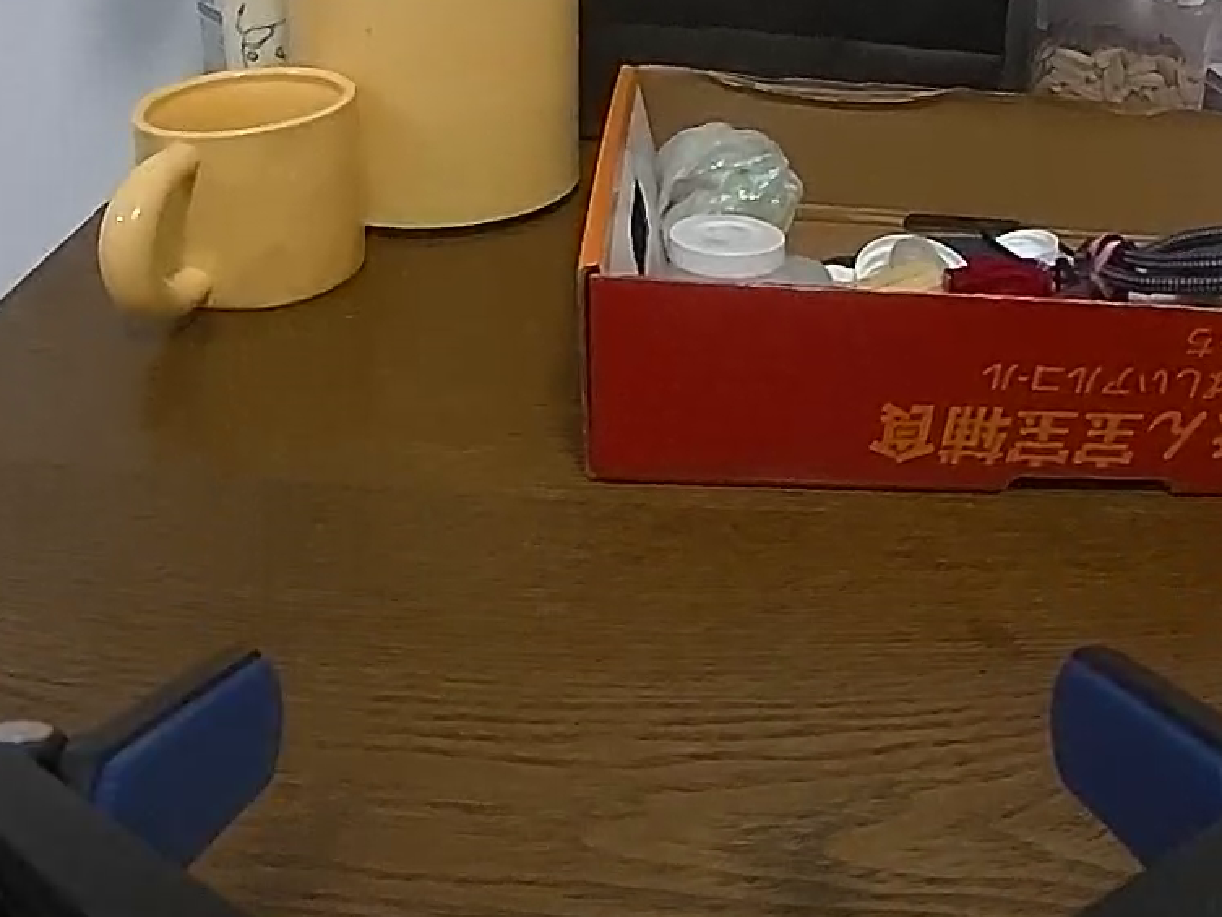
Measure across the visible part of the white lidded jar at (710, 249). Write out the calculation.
Actual span ≈ 4.1 cm
Edges: (666, 249), (786, 249)
Span in the image = 786 - 666 = 120 px
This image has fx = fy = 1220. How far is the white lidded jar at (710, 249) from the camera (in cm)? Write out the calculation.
Distance = focal length · actual span / span in the image = 1220 · 4.1 / 120 = 41.7 cm
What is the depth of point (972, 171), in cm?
55.4
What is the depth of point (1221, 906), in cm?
6.8
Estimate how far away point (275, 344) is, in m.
0.447
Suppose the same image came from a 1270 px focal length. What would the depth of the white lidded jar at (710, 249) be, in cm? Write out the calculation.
Distance = focal length · actual span / span in the image = 1270 · 4.1 / 120 = 43.4 cm
